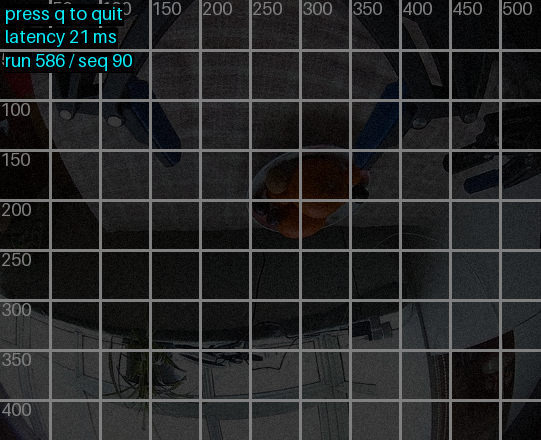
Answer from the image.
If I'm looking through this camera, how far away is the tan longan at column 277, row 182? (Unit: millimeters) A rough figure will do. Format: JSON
{"answer_mm": 237}
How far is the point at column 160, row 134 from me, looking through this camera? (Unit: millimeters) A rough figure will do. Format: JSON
{"answer_mm": 79}
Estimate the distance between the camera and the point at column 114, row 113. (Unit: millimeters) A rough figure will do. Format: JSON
{"answer_mm": 54}
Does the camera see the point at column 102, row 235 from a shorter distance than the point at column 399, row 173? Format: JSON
{"answer": false}
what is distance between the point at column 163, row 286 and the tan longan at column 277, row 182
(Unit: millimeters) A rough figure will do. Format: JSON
{"answer_mm": 356}
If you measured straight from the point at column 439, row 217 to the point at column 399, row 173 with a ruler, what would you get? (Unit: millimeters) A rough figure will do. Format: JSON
{"answer_mm": 304}
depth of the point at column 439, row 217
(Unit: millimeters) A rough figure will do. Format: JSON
{"answer_mm": 447}
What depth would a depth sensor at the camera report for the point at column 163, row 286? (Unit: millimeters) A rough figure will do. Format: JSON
{"answer_mm": 414}
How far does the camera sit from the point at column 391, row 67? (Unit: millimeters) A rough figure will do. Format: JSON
{"answer_mm": 149}
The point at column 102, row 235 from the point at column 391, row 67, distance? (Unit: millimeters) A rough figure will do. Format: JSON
{"answer_mm": 689}
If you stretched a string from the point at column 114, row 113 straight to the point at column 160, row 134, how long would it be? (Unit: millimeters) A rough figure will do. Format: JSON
{"answer_mm": 26}
